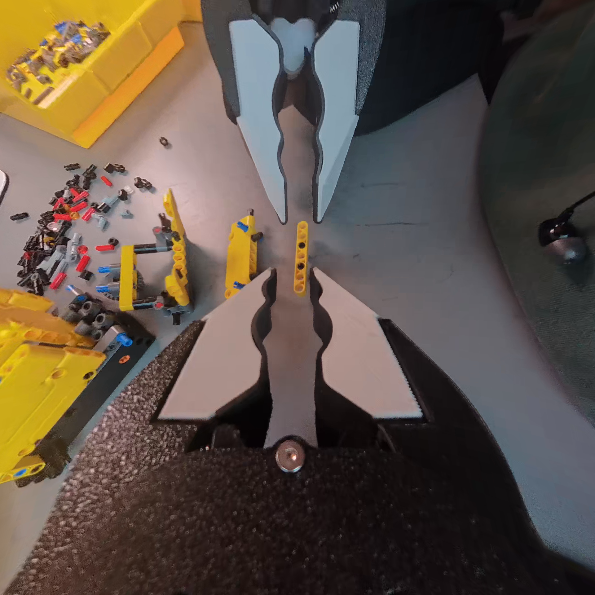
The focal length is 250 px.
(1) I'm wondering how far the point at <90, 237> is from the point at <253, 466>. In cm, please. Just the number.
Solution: 28.0
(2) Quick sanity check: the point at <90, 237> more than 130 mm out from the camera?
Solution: Yep
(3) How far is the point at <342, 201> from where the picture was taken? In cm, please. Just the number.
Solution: 20.1
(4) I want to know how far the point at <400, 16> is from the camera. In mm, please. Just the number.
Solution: 228
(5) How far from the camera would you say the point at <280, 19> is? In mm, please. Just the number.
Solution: 142
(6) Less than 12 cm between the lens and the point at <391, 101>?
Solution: Nope
